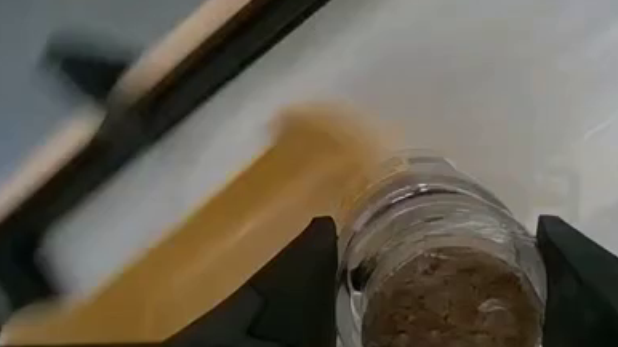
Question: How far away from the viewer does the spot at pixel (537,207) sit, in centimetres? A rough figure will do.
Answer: That's 25 centimetres.

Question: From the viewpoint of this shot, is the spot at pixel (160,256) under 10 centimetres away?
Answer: no

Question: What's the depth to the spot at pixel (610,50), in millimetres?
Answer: It's 230 millimetres away.

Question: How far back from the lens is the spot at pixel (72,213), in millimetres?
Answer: About 327 millimetres from the camera.

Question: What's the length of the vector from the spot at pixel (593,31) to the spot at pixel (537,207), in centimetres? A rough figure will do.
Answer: Somewhere around 9 centimetres.

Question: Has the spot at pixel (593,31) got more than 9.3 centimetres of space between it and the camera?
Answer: yes

